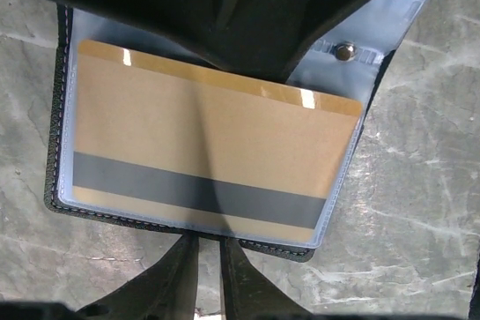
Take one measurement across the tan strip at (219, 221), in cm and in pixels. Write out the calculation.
Actual size ≈ 8.5 cm
Edges: (74, 195), (311, 238)
Apparent size = √((311 - 74)² + (238 - 195)²) = 241 px
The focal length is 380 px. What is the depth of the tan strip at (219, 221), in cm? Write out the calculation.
Depth = focal length · actual size / apparent size = 380 · 8.5 / 241 = 13.4 cm
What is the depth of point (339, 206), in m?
0.147
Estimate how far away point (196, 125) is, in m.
0.118
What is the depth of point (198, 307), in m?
0.167
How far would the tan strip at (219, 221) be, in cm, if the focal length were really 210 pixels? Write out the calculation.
Depth = focal length · actual size / apparent size = 210 · 8.5 / 241 = 7.4 cm
